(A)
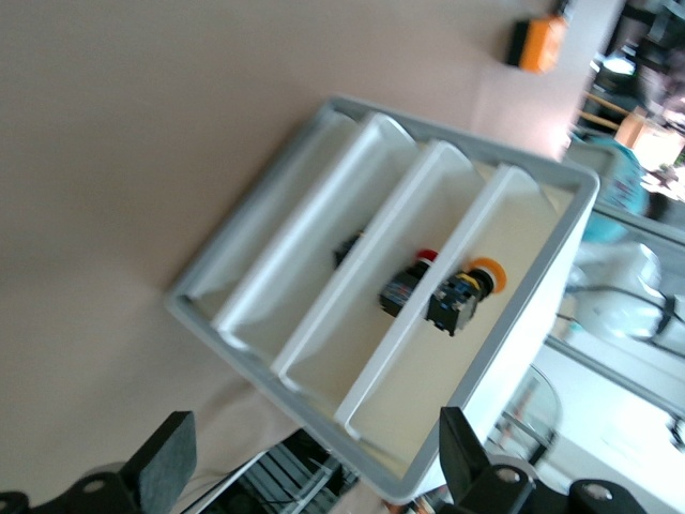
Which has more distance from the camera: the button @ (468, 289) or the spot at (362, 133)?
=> The spot at (362, 133)
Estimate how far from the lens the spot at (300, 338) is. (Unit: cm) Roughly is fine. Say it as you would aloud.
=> Thirty-four centimetres
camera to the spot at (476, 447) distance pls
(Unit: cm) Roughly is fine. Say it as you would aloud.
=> Twelve centimetres
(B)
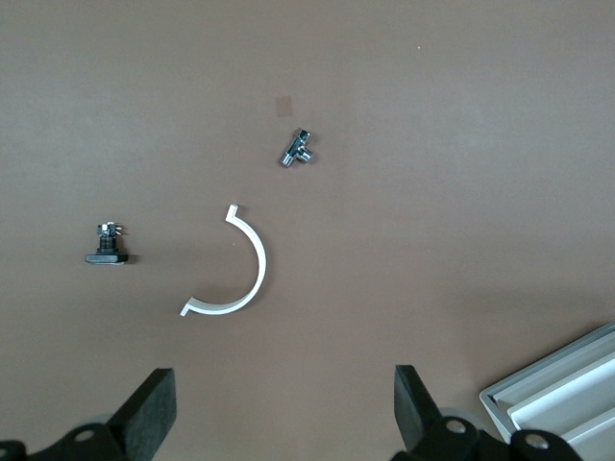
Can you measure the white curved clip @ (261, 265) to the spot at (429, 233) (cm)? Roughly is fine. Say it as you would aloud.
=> Twenty-seven centimetres
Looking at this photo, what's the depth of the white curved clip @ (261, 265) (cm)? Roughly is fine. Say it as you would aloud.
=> Fifty-eight centimetres
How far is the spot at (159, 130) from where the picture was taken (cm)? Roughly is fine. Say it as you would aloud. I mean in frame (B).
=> Fifty-six centimetres
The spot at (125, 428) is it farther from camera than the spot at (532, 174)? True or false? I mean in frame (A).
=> True
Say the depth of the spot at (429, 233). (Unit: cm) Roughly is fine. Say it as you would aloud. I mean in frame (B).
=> Fifty-nine centimetres
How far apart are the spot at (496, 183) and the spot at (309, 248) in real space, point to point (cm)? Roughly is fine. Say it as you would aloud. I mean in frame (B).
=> Thirty-one centimetres
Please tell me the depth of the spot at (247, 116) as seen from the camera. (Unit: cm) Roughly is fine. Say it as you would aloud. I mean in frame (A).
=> Forty centimetres
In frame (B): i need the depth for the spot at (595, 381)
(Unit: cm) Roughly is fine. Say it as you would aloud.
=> Fifty-two centimetres
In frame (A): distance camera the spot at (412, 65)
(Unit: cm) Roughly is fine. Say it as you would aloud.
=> Fifty-six centimetres
